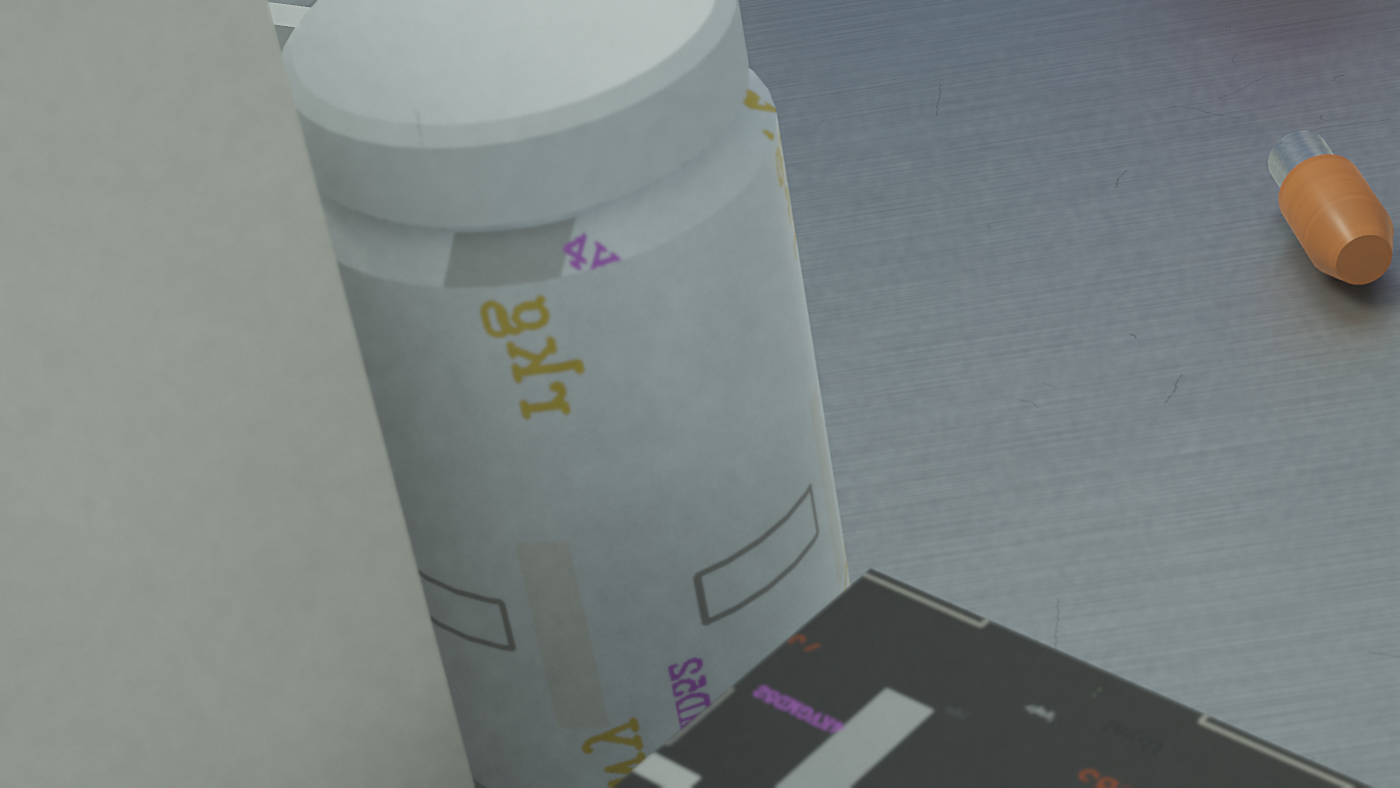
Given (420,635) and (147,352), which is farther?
(420,635)

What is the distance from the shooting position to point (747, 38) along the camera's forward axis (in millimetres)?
615

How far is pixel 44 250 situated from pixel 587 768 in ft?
0.42

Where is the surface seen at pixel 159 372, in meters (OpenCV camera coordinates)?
(-0.057, -0.002, 0.313)

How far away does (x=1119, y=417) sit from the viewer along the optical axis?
489 millimetres

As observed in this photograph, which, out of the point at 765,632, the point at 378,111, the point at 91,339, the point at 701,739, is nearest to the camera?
the point at 91,339

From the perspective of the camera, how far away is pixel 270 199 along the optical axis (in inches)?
12.20

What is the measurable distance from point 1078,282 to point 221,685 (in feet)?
0.75

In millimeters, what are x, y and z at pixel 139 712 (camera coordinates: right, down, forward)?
(-63, 36, 332)

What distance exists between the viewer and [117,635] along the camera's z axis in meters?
0.33

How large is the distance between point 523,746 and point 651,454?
0.173ft

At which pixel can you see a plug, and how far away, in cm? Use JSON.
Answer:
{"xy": [1331, 209], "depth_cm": 50.4}

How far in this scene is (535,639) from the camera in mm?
387

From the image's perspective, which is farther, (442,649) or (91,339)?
(442,649)

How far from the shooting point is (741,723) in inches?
13.05

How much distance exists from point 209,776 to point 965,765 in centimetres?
8.8

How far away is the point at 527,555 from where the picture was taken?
37.8cm

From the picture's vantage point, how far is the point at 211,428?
1.048 ft
